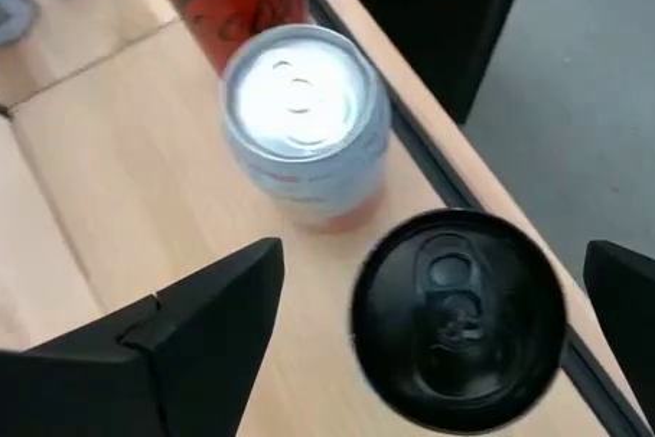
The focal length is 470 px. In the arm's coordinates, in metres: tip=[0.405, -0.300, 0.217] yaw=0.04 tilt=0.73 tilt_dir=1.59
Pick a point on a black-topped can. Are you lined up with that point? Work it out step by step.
Black-topped can: at (459, 319)
Spot straight below the gripper: (434, 269)
Error right in the image ≈ 0.007 m
Error up in the image ≈ -0.012 m
Image right, in the arm's axes = (cos(yaw), sin(yaw)) = (cos(0.04), sin(0.04)) = (0.999, 0.040)
Image up, in the arm's axes = (-sin(yaw), cos(yaw)) = (-0.040, 0.999)
Move = error right × image right + error up × image up = 0.007 × (0.999, 0.040) + (-0.012) × (-0.040, 0.999) = (0.007, -0.012) m
New position = tip + move = (0.405, -0.300) + (0.007, -0.012) = (0.412, -0.312) m
Length of the move = √(0.007² + (-0.012)²) = 0.014 m
Lined up (within 0.02 m)? 0.014 < 0.02, so yes
